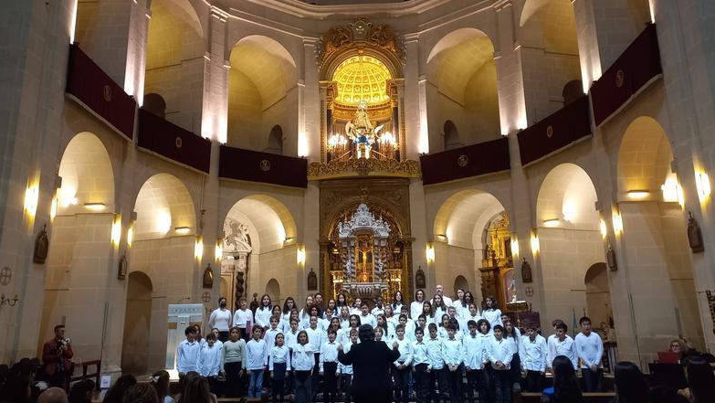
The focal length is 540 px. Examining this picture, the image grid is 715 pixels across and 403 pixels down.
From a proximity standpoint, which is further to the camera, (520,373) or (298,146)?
(298,146)

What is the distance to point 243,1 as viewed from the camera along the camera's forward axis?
68.8 feet

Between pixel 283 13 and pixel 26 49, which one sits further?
pixel 283 13

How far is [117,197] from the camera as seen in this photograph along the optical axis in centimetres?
1467

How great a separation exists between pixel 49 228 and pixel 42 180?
1045 mm

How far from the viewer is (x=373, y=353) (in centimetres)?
660

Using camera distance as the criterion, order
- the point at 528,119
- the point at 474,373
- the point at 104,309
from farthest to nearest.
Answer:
the point at 528,119
the point at 104,309
the point at 474,373

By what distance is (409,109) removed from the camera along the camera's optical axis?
21.3 metres

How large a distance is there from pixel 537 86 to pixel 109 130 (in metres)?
13.9

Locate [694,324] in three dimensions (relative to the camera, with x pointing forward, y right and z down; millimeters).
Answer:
(12899, 8093, 2960)

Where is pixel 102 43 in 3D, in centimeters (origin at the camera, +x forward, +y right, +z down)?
(1569, -737, -457)

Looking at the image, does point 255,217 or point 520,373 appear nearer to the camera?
point 520,373

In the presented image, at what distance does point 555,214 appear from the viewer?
17.7 m

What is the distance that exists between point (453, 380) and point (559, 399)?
5.62 meters

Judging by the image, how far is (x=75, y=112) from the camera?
41.6 feet

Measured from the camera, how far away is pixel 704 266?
1013 centimetres

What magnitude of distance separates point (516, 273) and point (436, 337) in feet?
27.9

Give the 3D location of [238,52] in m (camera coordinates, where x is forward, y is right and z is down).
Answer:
(22.48, -4.93, -6.19)

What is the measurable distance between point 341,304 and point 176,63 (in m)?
11.5

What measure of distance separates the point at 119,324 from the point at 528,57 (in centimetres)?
1560

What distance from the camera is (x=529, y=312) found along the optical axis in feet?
50.2

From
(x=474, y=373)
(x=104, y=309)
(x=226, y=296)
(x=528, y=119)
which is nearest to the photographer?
(x=474, y=373)

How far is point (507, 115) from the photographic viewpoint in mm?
19173
